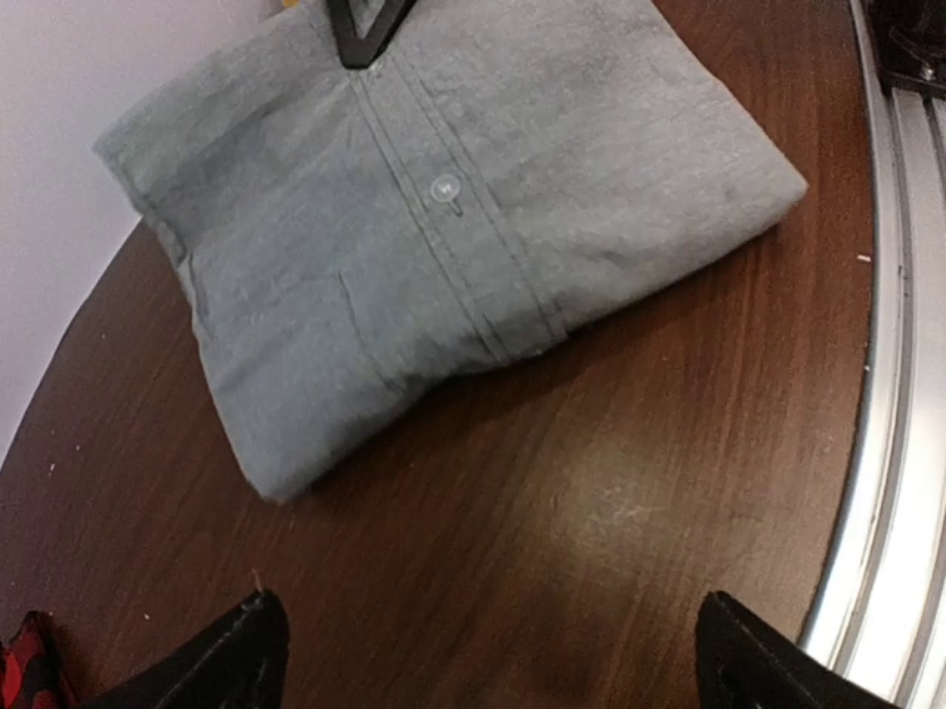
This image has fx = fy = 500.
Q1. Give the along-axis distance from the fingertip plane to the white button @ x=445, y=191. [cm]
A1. 13.8 cm.

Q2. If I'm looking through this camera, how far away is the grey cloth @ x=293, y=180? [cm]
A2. 19.6 cm.

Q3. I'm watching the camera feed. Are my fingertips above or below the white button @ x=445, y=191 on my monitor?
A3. Below.

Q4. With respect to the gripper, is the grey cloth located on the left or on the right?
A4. Left.

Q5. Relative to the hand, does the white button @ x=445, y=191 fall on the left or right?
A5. Left.

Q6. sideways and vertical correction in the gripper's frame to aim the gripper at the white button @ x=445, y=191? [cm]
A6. Left 1.8 cm / up 7.3 cm.

